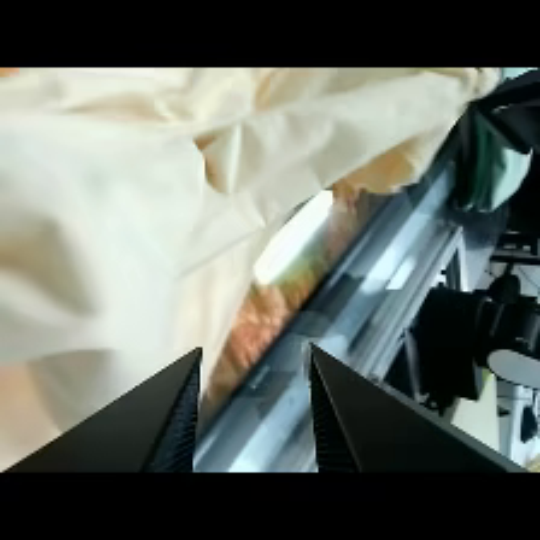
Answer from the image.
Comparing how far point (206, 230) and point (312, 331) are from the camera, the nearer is point (206, 230).
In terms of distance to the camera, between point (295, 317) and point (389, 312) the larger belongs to point (389, 312).
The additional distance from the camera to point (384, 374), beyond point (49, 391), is 0.33 m.
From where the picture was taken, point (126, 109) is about 0.36 m away.
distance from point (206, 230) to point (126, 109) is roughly 0.11 m
